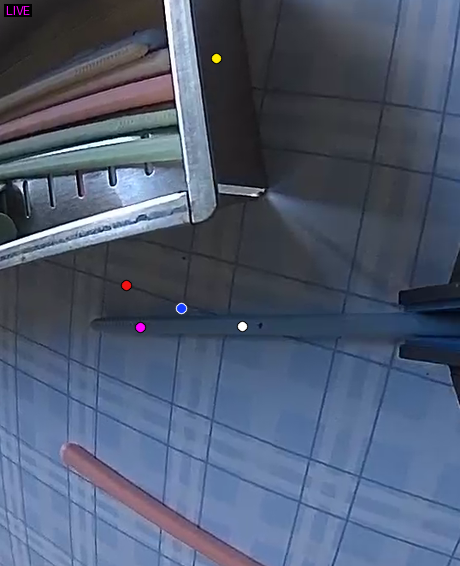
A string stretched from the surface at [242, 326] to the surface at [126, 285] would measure 5 cm.
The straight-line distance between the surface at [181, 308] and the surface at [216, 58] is 8 cm.
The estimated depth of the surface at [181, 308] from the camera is 17 cm.
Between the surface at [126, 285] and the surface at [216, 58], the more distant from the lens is the surface at [126, 285].
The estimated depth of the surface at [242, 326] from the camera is 16 cm.
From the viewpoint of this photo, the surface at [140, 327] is 17 cm away.
